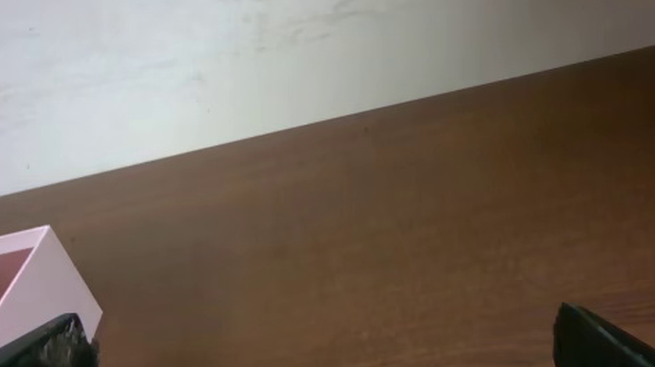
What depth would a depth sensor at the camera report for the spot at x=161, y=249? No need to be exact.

approximately 43 cm

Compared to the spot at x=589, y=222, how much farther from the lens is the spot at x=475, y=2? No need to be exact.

approximately 22 cm

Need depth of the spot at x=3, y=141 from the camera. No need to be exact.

approximately 58 cm

